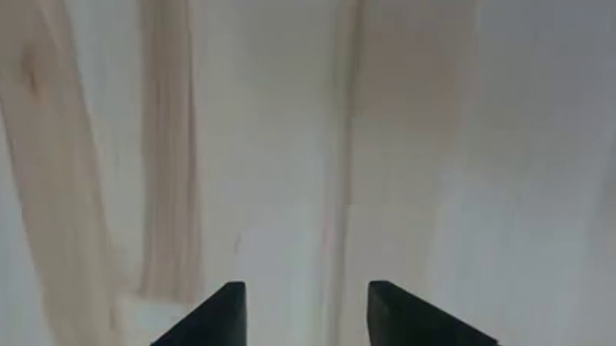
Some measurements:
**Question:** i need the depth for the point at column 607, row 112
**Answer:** Close to 15.5 centimeters.

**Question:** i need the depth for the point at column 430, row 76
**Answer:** Close to 16.1 centimeters.

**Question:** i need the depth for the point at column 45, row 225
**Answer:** Close to 21.3 centimeters.

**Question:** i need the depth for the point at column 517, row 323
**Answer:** Close to 18.6 centimeters.

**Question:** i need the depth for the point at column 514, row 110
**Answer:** Close to 16.0 centimeters.

